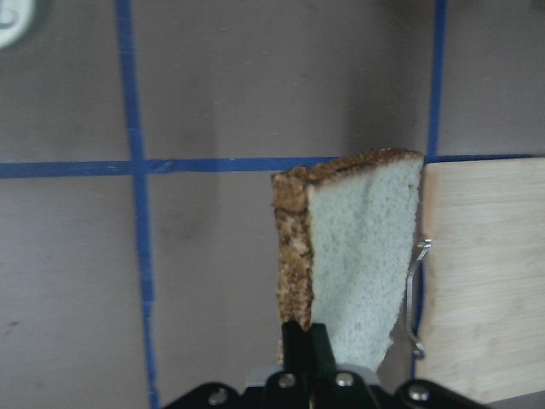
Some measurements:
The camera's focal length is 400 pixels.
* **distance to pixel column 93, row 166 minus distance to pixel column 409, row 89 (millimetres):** -45
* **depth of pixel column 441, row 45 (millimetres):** 317
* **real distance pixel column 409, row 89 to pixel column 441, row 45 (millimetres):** 44
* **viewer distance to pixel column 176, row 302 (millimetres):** 307
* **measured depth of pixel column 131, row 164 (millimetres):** 279
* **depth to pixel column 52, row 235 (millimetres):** 276
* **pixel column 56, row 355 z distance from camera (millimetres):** 293
